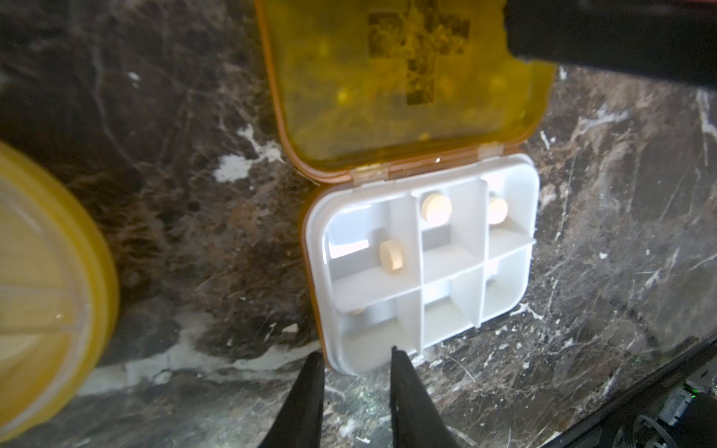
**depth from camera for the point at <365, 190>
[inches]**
3.0 inches.

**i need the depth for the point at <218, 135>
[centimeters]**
7.3 centimeters.

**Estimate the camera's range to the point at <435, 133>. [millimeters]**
98 millimeters.

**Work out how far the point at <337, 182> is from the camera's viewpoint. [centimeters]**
8.0 centimeters.

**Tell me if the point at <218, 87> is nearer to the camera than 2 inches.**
No.

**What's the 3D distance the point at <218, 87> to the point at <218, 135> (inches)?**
0.5 inches.

